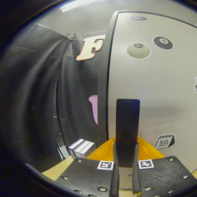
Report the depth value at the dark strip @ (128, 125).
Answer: About 100 mm from the camera.
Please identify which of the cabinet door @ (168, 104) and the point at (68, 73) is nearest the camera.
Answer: The cabinet door @ (168, 104) sits closer.
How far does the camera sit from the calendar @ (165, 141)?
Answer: Somewhere near 114 mm.
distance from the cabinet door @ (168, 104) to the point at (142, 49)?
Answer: approx 125 mm
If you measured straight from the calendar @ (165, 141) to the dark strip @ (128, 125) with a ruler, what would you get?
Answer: 100 mm or so.
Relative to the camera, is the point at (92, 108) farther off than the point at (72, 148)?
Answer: yes
